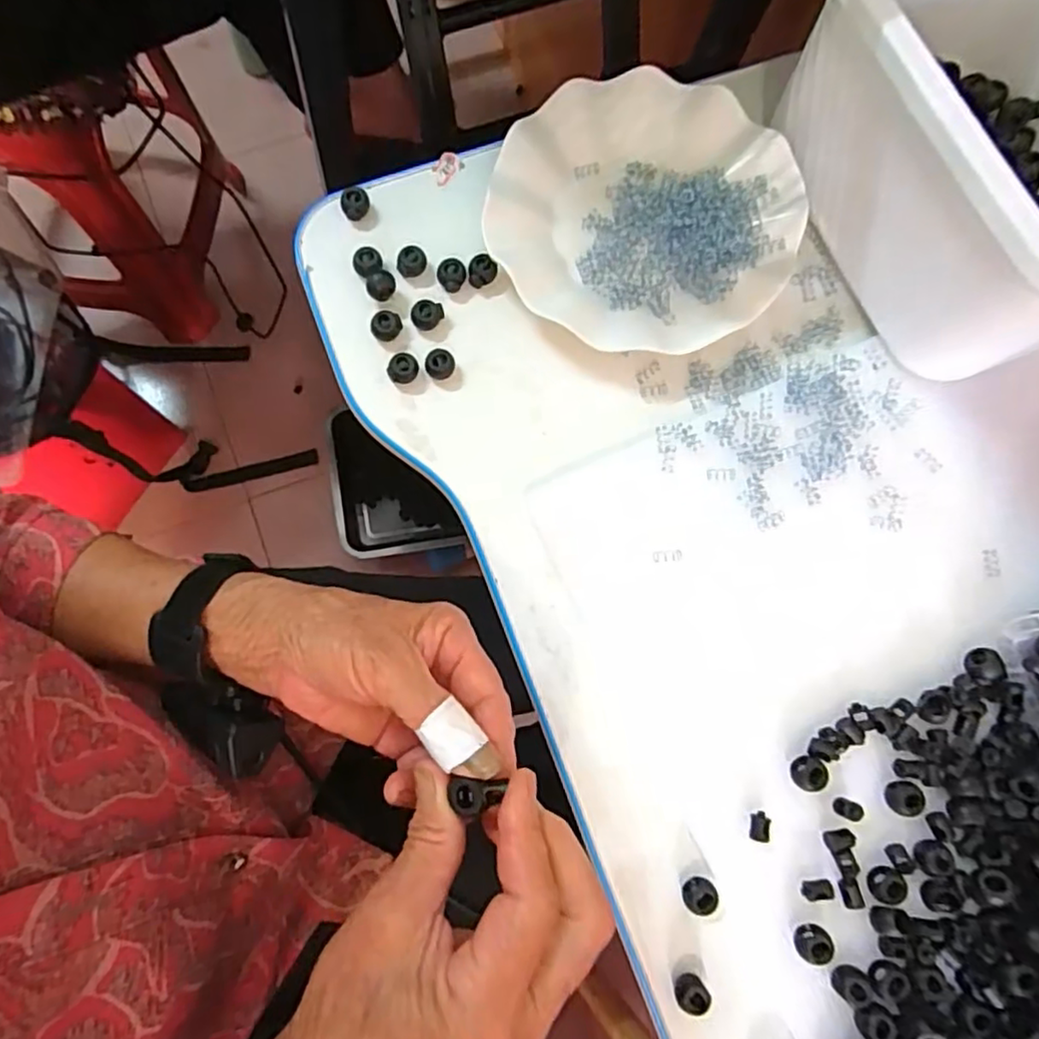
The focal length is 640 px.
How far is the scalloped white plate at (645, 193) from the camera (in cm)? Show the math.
Edge pixels: (482, 210), (809, 210)
True span ≈ 20.4 cm
Apparent span = 809 - 482 = 327 px
Depth = focal length * true span / apparent span = 640 * 20.4 / 327 = 39.9 cm
